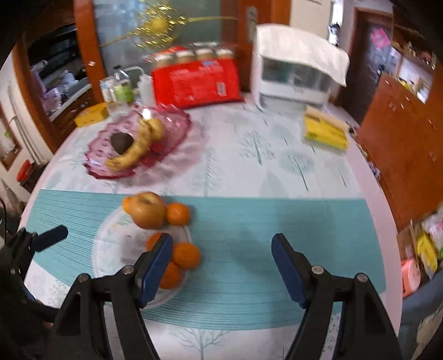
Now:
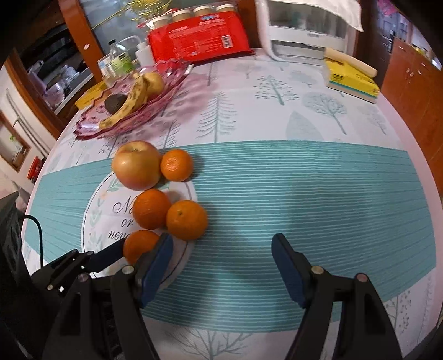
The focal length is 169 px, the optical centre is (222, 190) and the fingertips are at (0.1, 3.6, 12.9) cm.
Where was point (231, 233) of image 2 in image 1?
[218, 265]
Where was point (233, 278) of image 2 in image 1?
[219, 293]
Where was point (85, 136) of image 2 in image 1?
[98, 175]
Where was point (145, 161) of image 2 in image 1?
[155, 210]
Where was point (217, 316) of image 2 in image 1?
[206, 319]
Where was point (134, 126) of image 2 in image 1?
[138, 170]
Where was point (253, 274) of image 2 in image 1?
[236, 291]
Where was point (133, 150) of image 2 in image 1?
[147, 201]
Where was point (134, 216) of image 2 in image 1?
[145, 249]
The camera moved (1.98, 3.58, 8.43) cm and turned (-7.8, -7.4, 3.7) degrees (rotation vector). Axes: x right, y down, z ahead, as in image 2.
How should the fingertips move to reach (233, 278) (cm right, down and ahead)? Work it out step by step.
Same point in image 1: (219, 293)
Lens distortion: too large to triangulate
Depth ≈ 14.8 cm
Right of the camera ≈ 1.1 cm
Down from the camera ≈ 8.5 cm
Offset = (right, down, depth) - fingertips = (1.1, 8.5, 14.8) - (0.1, 3.6, 12.9) = (1.0, 4.9, 1.9) cm
Between the fingers? no
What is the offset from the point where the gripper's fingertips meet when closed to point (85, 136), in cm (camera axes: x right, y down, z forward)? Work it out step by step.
Same point in image 1: (98, 175)
Lens distortion: too large to triangulate
Depth ≈ 19.7 cm
Right of the camera ≈ -22.0 cm
Down from the camera ≈ -8.8 cm
Offset = (right, down, depth) - fingertips = (-22.0, -8.8, 19.7) - (0.1, 3.6, 12.9) = (-22.1, -12.4, 6.8) cm
Between the fingers? no
